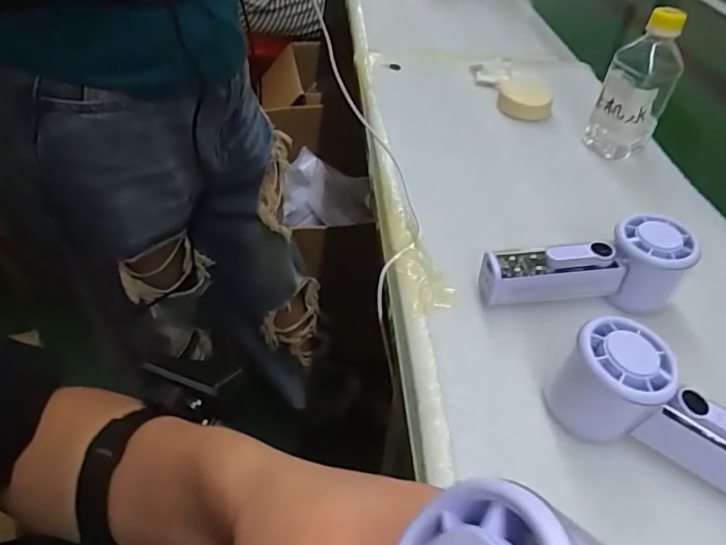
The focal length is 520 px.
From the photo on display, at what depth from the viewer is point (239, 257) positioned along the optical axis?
0.76 m

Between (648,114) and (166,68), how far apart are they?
0.47 metres

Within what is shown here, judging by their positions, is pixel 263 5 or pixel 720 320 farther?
pixel 263 5

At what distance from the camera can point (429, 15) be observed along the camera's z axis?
100.9 centimetres

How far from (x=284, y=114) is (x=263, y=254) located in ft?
1.99

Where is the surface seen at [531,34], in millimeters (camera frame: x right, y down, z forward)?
(288, -406, 870)

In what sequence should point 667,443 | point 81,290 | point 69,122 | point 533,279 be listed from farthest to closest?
point 81,290 → point 69,122 → point 533,279 → point 667,443

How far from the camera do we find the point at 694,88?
95.0 cm

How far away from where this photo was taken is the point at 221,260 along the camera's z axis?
754 mm

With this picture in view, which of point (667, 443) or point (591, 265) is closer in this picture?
point (667, 443)

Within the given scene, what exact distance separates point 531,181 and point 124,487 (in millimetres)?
593

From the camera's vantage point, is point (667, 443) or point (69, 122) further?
point (69, 122)

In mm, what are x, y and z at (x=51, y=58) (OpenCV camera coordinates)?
(-254, -175, 427)

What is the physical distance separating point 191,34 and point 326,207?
641 millimetres

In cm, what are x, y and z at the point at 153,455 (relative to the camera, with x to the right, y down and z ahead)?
(-11.0, 9.6, 27.6)

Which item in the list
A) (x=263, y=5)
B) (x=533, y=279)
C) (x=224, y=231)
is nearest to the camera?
(x=533, y=279)

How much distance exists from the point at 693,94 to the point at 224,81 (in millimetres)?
900

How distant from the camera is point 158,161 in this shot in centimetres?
51.4

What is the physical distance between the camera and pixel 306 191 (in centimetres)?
110.0

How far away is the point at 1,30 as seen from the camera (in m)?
0.41

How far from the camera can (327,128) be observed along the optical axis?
5.012ft

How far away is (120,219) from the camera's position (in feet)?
1.68

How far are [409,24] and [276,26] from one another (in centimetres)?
70.8
